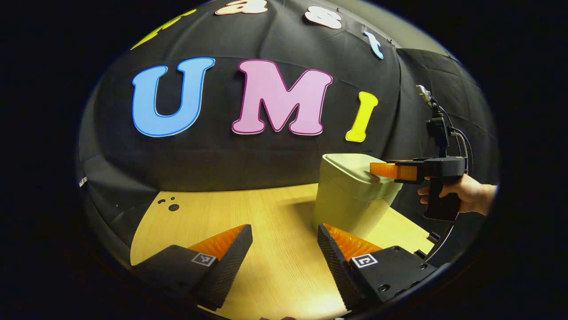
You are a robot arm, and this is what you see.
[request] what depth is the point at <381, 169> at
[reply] 22.2 centimeters, roughly.
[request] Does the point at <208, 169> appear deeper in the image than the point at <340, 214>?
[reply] Yes
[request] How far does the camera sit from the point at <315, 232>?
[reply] About 42.3 centimeters.
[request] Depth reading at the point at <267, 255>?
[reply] Roughly 32.3 centimeters.
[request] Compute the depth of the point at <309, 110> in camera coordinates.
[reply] The point at <309, 110> sits about 50.0 centimeters away.
